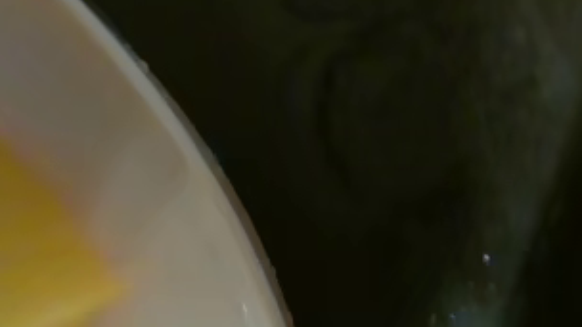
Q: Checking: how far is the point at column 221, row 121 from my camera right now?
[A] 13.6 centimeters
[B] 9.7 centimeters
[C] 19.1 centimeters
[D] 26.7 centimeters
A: [B] 9.7 centimeters
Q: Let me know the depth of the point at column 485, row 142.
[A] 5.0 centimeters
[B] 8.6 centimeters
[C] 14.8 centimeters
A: [B] 8.6 centimeters
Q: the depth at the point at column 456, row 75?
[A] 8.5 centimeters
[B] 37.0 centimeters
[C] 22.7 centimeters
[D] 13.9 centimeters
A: [A] 8.5 centimeters
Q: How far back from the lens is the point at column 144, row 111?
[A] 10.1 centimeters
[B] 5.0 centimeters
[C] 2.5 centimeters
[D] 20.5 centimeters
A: [A] 10.1 centimeters
